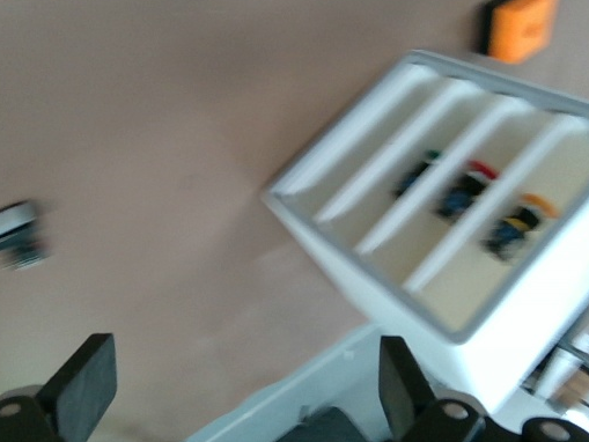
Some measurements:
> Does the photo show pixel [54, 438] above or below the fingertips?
Below.
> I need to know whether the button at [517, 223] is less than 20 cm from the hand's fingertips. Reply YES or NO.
NO.
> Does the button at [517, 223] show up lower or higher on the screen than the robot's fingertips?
Higher.
